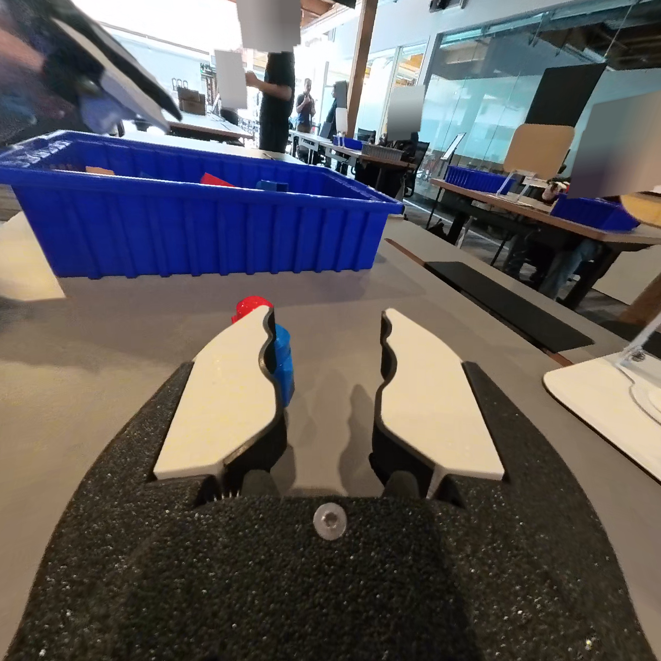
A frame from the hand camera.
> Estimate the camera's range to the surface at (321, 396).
216 millimetres
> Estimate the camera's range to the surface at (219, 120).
3319 millimetres
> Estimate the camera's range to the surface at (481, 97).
3993 millimetres
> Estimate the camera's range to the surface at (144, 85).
295 millimetres
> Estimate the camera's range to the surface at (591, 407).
254 millimetres
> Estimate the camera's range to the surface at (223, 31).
4685 millimetres
